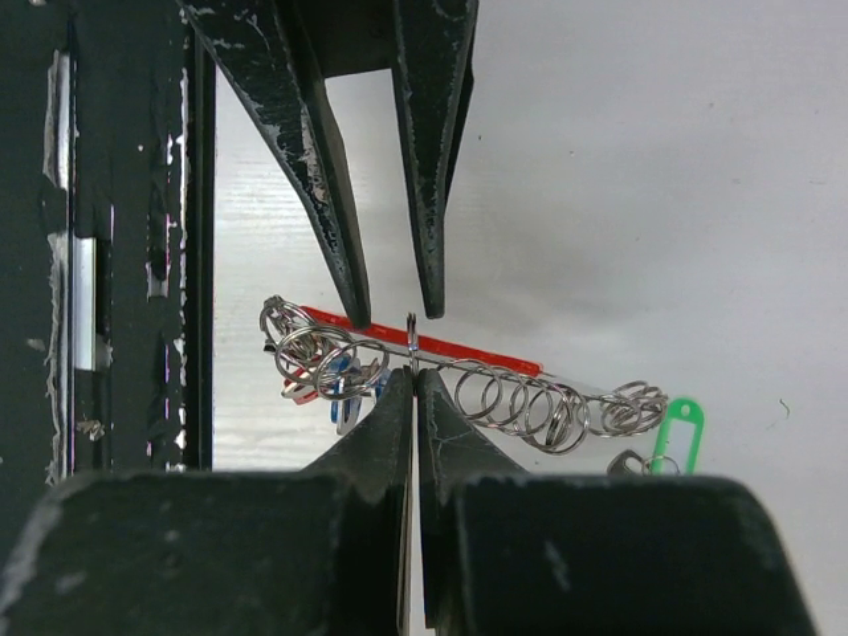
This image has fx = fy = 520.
Query: The red strip's position minus the fingertip position, in camera axes x forward, y left, z up, units of meters: what is it?
Result: (0.121, -0.049, -0.007)
Query: Describe the green-tagged key's position with the gripper's fingertips as the reference point: three values x, y, z in meters, camera axes x forward, y left, z up.
Result: (0.122, -0.138, -0.041)
